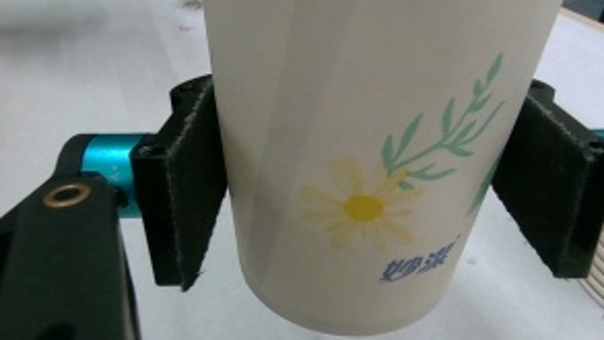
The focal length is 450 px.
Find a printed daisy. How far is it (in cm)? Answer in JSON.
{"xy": [355, 213], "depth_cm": 7.3}
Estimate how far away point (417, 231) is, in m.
0.077
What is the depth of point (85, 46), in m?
0.352
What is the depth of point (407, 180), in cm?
7.0
